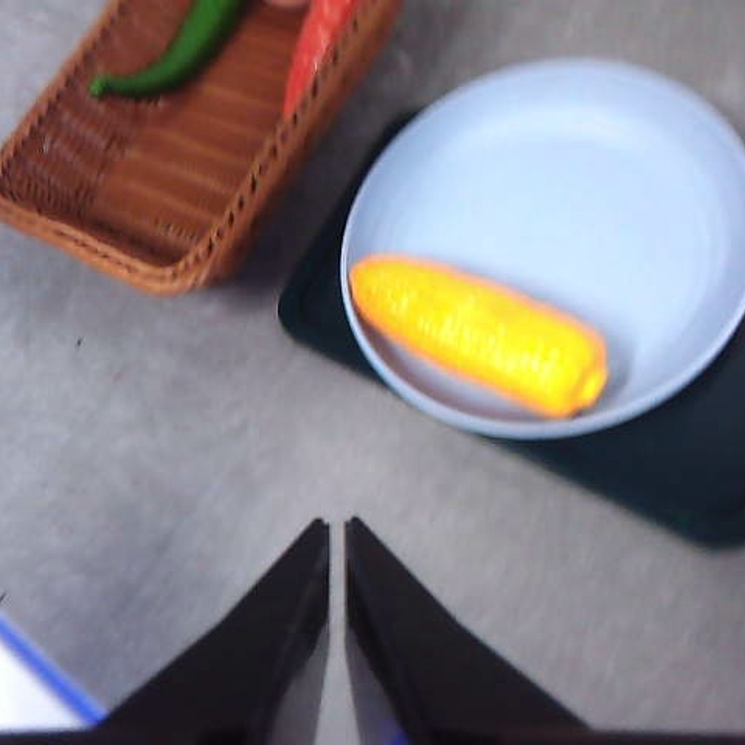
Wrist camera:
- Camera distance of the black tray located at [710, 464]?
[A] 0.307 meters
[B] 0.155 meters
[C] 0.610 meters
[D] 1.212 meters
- [A]
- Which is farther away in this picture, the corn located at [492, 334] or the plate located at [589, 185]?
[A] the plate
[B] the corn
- [A]
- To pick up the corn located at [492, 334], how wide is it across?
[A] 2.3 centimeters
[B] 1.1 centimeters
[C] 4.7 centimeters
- [C]
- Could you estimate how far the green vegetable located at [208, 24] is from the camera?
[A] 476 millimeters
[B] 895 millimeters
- [A]
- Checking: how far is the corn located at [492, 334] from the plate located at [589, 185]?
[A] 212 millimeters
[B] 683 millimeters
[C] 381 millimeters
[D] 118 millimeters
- [D]
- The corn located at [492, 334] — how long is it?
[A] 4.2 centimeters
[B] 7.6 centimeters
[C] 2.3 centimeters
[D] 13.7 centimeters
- [D]
